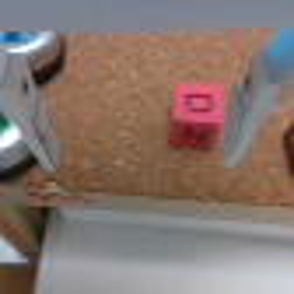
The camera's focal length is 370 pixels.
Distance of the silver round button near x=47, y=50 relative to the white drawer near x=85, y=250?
18.4 cm
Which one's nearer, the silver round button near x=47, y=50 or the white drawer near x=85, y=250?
the silver round button
